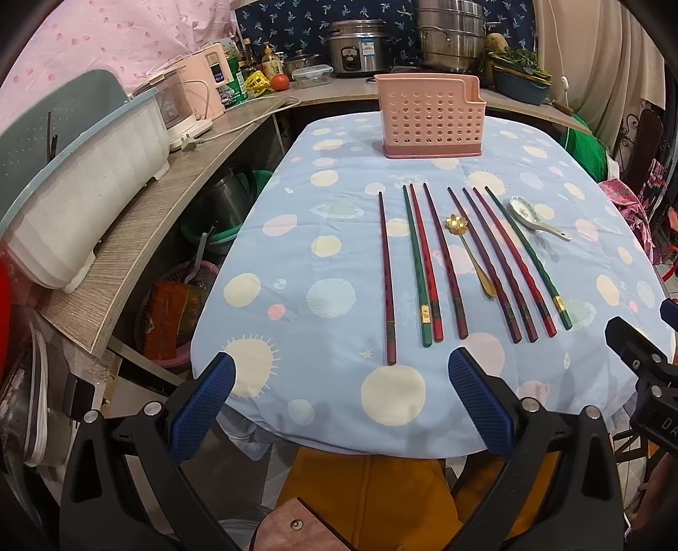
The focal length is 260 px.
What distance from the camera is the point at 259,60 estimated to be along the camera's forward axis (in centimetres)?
84.0

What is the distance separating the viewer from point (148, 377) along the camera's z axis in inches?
12.61

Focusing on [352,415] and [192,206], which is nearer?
[352,415]

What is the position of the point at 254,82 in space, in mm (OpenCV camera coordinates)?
(-358, -805, 830)

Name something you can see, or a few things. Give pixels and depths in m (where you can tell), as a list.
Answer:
- wooden counter (140, 228): 0.295 m
- white tub (79, 203)
- pink perforated utensil holder (429, 120): 0.352 m
- white ceramic spoon (532, 218): 0.280 m
- gold spoon (468, 251): 0.268 m

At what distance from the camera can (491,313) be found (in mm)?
218

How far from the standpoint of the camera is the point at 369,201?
0.346m

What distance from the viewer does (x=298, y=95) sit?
2.343ft

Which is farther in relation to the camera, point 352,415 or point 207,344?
point 207,344

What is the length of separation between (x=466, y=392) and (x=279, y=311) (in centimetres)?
20.5

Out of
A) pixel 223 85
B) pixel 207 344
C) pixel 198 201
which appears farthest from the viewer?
pixel 223 85

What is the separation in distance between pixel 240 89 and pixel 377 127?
58.0 cm

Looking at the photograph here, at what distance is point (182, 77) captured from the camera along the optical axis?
0.472 m

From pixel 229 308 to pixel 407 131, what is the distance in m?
0.380

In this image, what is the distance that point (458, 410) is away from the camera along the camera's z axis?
0.567 feet

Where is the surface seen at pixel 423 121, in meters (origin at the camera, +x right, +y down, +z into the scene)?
(0.136, -0.250, 0.355)

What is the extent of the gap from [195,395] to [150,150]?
479 mm

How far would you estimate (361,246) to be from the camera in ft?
0.972
